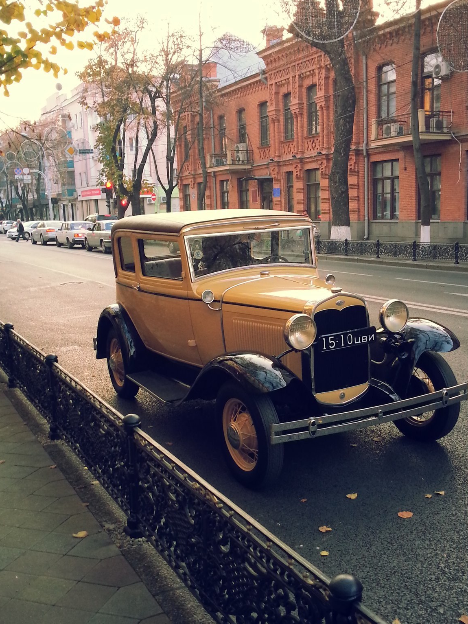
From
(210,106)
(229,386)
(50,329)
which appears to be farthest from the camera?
(210,106)

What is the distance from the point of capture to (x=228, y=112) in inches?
1714

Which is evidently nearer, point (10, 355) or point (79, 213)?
point (10, 355)

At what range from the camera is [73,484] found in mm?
5165

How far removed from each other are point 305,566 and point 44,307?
13.7 m

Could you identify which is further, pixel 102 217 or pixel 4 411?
pixel 102 217

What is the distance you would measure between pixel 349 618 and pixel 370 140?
101 feet

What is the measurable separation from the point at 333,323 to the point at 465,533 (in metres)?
1.77

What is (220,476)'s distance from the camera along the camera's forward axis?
5.27 m

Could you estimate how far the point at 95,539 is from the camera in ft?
13.7

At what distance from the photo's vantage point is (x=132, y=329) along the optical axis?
7.32 m

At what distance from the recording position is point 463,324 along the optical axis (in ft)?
35.0

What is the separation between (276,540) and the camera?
268 centimetres

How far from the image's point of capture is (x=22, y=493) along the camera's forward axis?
498 centimetres

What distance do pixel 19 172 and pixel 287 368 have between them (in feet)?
186

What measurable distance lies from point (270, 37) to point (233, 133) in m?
6.92

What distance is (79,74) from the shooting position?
38769 millimetres

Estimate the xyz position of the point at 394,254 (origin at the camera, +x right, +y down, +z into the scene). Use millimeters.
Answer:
(5757, -2063, 23594)

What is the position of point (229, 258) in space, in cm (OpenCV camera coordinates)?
(-4, -51, 640)

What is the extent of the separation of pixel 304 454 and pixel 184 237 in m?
2.28

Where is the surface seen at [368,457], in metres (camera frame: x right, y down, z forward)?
(1.13, 1.22, 5.51)

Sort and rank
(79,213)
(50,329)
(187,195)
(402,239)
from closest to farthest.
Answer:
(50,329)
(402,239)
(187,195)
(79,213)

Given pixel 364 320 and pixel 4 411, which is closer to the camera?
pixel 364 320
